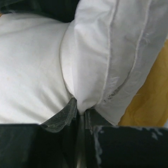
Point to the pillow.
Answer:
(19, 70)

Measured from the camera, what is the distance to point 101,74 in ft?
0.381

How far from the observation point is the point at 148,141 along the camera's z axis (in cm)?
3.2

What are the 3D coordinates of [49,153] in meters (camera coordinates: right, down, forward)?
(-0.010, 0.020, 0.040)

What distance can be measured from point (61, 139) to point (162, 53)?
1.059 ft

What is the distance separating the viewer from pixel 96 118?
0.291 ft

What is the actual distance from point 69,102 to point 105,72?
0.137 feet

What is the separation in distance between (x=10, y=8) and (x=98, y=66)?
115 millimetres

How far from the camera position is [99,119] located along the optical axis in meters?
0.086

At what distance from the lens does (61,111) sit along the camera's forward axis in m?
0.103

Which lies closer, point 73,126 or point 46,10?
point 73,126

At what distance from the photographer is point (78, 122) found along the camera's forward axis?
0.102 m

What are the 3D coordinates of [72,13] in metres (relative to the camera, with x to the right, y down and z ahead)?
(-0.015, -0.095, 0.185)

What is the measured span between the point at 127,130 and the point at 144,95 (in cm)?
31.0

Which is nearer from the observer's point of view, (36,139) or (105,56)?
(36,139)

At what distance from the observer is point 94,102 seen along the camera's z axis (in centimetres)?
12.0

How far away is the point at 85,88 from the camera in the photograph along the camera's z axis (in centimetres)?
11.7

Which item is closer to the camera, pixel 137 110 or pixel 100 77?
pixel 100 77
